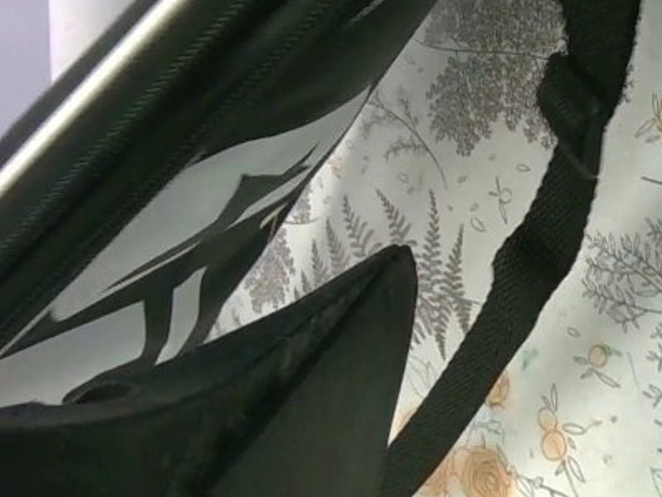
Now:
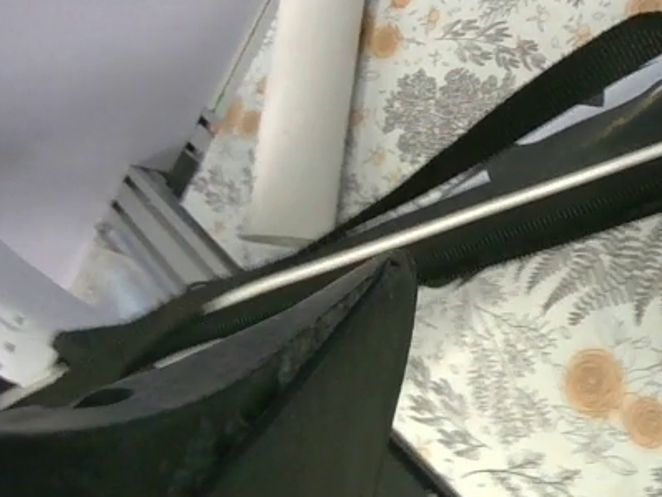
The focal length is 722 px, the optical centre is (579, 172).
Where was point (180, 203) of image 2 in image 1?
hidden
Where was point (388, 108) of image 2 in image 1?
hidden
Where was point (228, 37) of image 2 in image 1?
hidden
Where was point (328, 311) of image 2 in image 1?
on the gripper
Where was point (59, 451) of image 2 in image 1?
on the gripper
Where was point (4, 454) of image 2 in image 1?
on the gripper
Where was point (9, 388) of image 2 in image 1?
out of view
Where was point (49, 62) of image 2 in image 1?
out of view
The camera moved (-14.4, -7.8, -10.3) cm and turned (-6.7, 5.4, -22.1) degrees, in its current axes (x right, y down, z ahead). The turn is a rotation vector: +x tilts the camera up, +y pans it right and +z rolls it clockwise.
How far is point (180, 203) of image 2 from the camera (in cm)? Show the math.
Match in image 1: hidden, so can't triangulate
Depth ≈ 69.6 cm
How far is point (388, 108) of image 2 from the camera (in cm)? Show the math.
Match in image 1: hidden, so can't triangulate
Depth ≈ 57.0 cm
